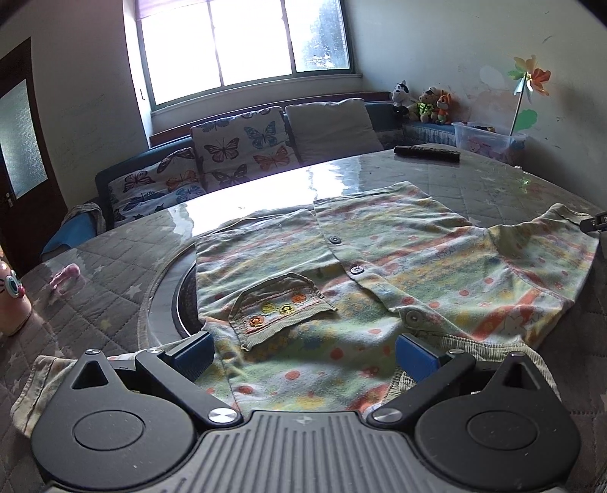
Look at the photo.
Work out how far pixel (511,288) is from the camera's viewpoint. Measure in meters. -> 0.205 meters
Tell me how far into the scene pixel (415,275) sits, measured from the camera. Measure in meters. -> 0.246 meters
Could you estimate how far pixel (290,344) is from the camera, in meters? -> 0.201 meters
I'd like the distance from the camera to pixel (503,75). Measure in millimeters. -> 1092 millimeters
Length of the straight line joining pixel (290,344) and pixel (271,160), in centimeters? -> 164.8 centimeters
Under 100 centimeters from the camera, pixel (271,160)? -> Nope
